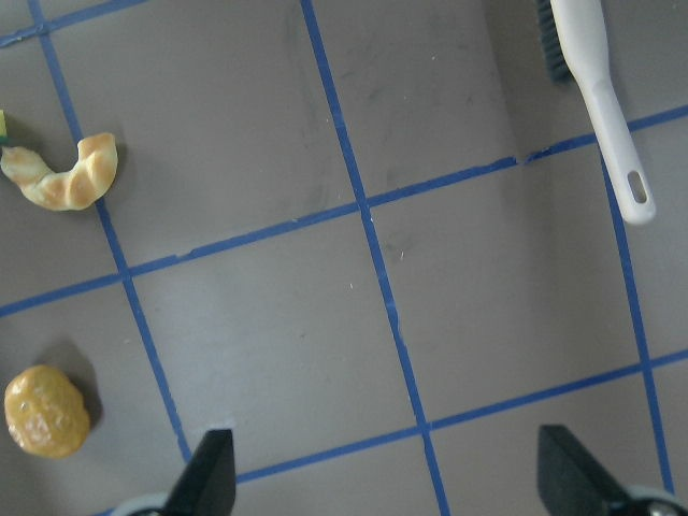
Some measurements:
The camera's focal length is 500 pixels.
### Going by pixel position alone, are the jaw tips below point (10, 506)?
No.

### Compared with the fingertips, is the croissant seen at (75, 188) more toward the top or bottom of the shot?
Top.

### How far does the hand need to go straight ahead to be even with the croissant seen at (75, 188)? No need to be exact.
Around 12 in.

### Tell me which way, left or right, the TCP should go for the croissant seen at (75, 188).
Left.

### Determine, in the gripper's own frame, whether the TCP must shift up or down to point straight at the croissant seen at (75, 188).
Up.

